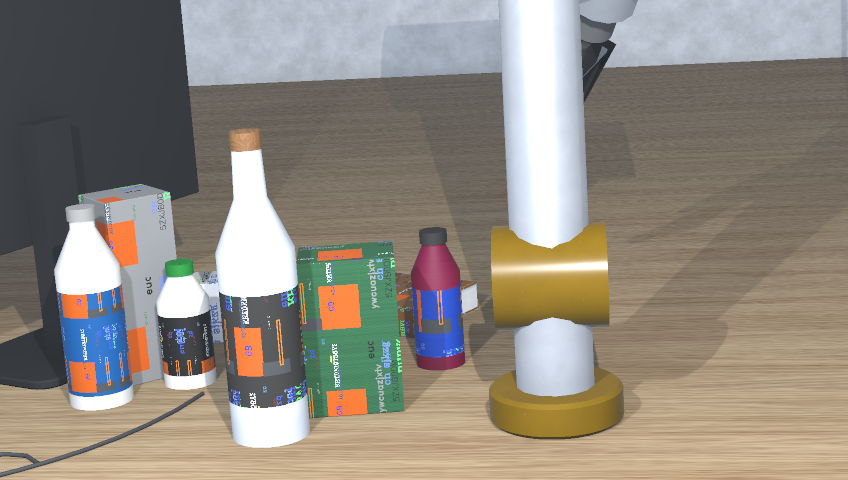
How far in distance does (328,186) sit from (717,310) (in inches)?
41.12

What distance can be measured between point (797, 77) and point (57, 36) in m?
2.286

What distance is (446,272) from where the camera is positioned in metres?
1.693

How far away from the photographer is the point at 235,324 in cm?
149.3

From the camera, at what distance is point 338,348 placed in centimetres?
157.3

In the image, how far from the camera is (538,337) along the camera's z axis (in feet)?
4.895

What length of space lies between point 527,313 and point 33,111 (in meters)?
0.658

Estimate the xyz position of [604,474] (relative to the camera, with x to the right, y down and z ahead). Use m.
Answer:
(0.159, 0.207, 1.396)

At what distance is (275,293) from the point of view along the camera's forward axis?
1.486 metres

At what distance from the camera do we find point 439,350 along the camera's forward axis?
1708 millimetres

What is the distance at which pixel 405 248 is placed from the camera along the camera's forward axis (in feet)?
7.462

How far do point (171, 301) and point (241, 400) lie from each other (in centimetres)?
21.7

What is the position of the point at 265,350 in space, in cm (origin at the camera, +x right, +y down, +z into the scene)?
(-15.0, 10.4, 149.3)

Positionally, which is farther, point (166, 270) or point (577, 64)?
point (166, 270)

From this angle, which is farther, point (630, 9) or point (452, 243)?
point (452, 243)

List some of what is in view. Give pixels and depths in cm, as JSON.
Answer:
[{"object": "box", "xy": [350, 329], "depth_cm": 156.9}]

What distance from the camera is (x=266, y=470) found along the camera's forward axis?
1457 mm

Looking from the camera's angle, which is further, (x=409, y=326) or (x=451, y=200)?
(x=451, y=200)
